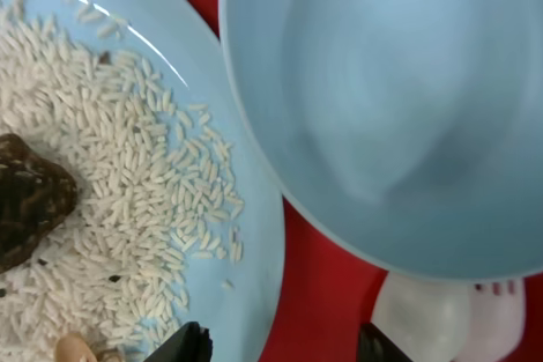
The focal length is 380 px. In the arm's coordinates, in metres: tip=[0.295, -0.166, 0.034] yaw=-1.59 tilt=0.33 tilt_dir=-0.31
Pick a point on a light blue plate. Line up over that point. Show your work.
Light blue plate: at (172, 38)
Spot straight below the gripper: (270, 295)
Gap right in the image ≈ -0.031 m
Gap up in the image ≈ 0.081 m
Image right, in the arm's axes = (cos(yaw), sin(yaw)) = (cos(-1.59), sin(-1.59)) = (-0.019, -1.000)
Image up, in the arm's axes = (-sin(yaw), cos(yaw)) = (1.000, -0.019)
Move = gap right * image right + gap up * image up = -0.031 * (-0.019, -1.000) + 0.081 * (1.000, -0.019) = (0.082, 0.029) m
New position = tip + move = (0.295, -0.166) + (0.082, 0.029) = (0.377, -0.137) m
Distance to move = sqrt(0.082^2 + 0.029^2) = 0.087 m
Already lined up (within 0.02 m)? 0.087 >= 0.02, so no
